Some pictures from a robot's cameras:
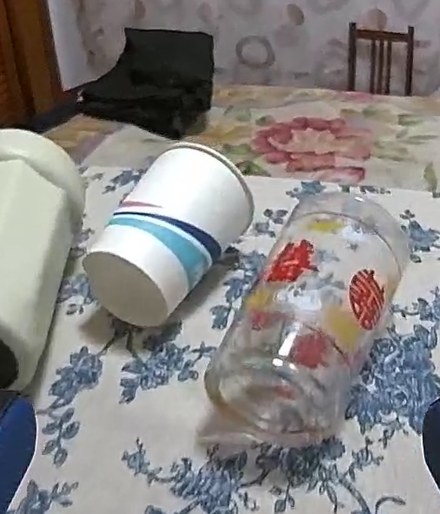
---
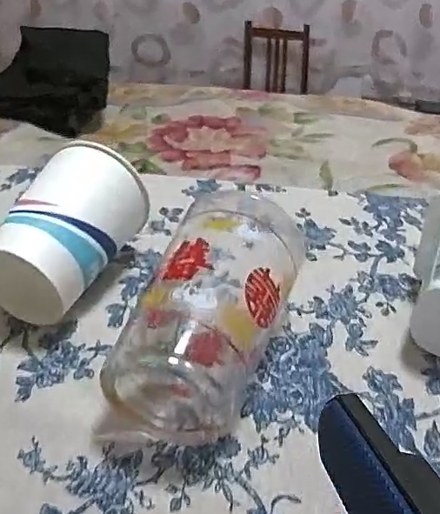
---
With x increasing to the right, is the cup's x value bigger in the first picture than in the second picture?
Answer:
yes
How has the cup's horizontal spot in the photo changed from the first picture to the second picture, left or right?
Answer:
left
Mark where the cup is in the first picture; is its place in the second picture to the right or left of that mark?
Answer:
left
